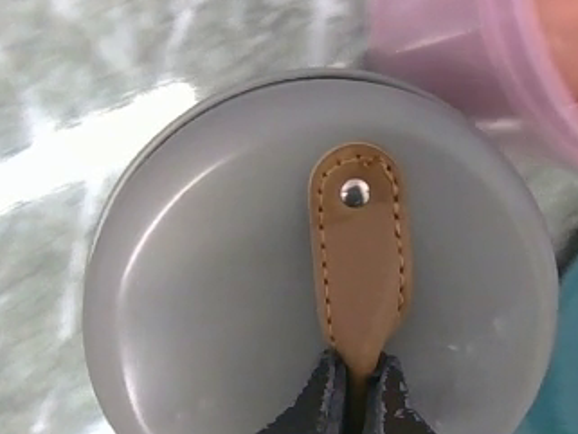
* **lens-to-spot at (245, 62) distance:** 30 centimetres
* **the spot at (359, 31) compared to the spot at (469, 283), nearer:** the spot at (469, 283)
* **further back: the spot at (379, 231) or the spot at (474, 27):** the spot at (474, 27)
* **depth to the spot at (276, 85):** 15 centimetres
